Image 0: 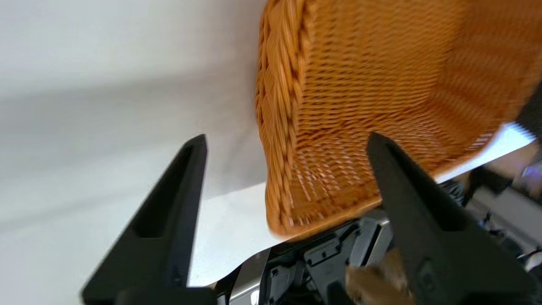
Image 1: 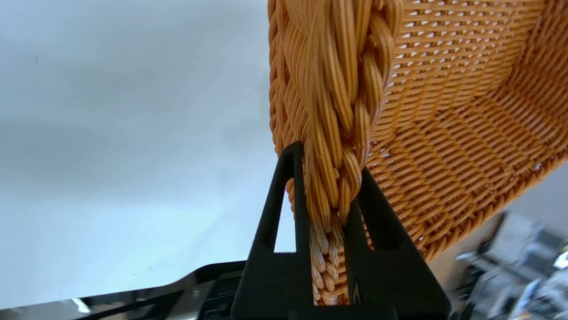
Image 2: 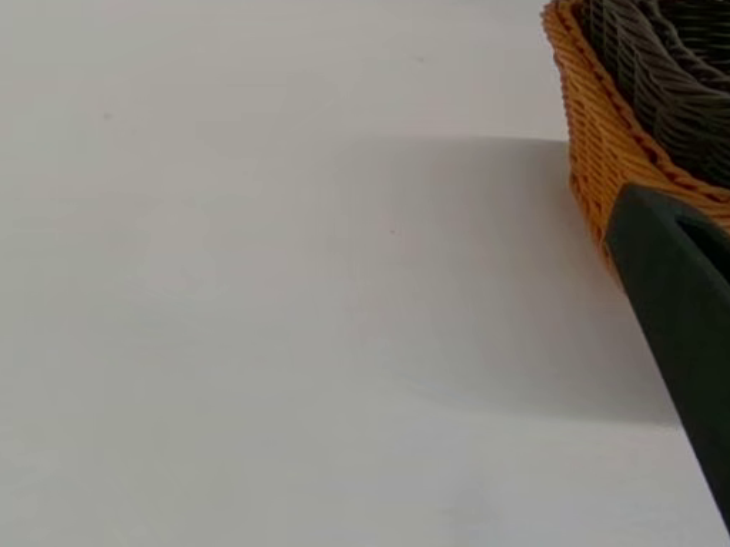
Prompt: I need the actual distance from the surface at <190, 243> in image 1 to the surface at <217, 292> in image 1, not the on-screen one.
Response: 0.151 metres.

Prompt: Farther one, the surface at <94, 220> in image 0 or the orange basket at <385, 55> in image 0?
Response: The orange basket at <385, 55> in image 0.

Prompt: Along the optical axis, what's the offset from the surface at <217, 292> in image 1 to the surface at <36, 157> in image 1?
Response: -0.232 metres.

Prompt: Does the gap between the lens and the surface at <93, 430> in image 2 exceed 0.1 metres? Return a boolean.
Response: True

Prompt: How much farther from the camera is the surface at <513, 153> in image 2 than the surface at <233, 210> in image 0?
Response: 0.228 metres.

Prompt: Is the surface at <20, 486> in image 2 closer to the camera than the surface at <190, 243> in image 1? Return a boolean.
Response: True

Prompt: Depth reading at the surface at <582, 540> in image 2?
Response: 0.347 metres.

